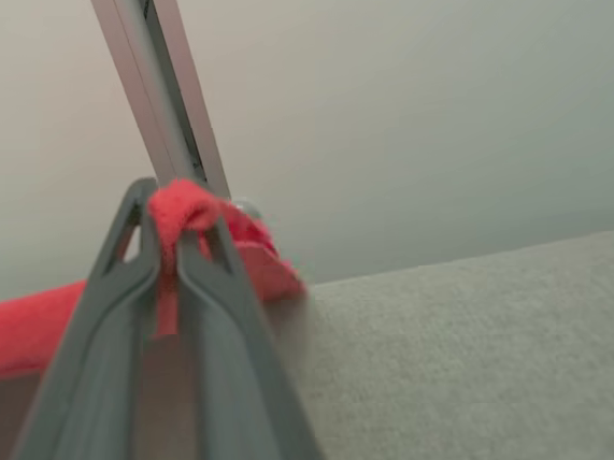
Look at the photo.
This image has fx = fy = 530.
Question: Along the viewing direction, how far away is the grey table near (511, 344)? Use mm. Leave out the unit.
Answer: 232

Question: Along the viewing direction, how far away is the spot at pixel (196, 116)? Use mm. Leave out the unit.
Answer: 466

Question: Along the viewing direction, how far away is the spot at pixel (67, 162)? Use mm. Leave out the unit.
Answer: 471

